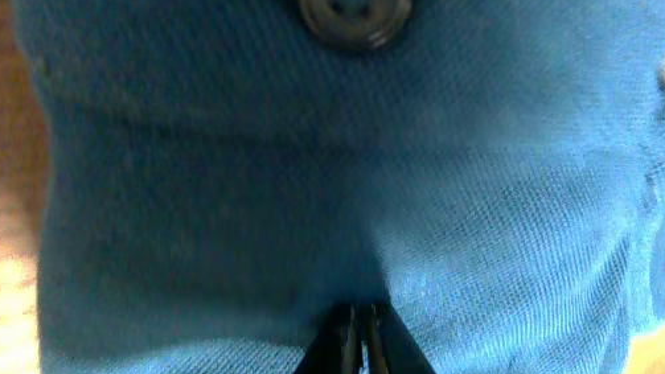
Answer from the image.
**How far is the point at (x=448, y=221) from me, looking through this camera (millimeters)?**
~101 mm

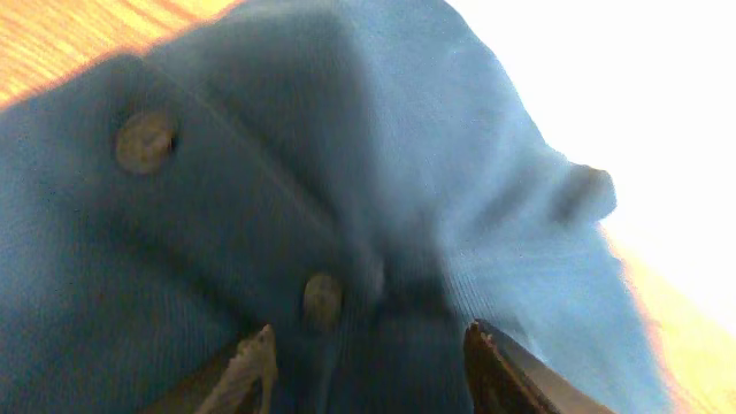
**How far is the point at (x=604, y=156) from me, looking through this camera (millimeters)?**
~385 mm

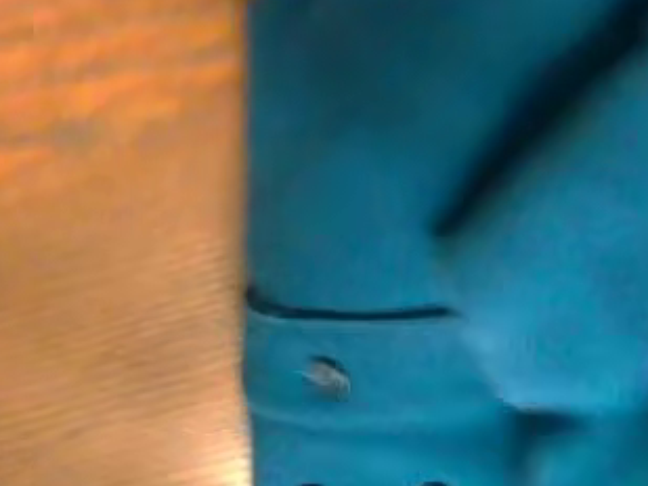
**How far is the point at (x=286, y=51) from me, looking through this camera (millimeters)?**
~227 mm

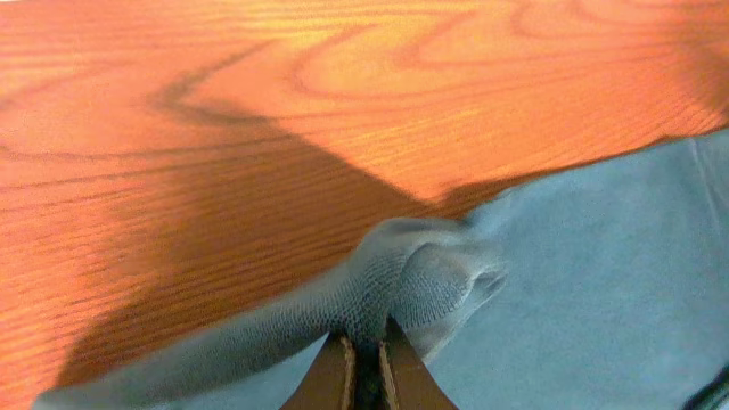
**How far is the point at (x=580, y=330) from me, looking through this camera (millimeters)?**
~281 mm

